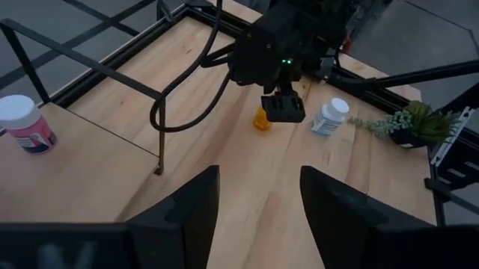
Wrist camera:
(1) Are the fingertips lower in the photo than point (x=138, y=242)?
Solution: No.
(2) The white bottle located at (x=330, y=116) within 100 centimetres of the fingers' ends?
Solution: Yes.
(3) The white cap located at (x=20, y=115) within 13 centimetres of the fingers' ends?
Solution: No.
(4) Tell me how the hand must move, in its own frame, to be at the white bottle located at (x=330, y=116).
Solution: 16.9 centimetres right; 7.4 centimetres down; 38.0 centimetres forward.
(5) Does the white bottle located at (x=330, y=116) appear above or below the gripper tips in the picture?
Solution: Above.
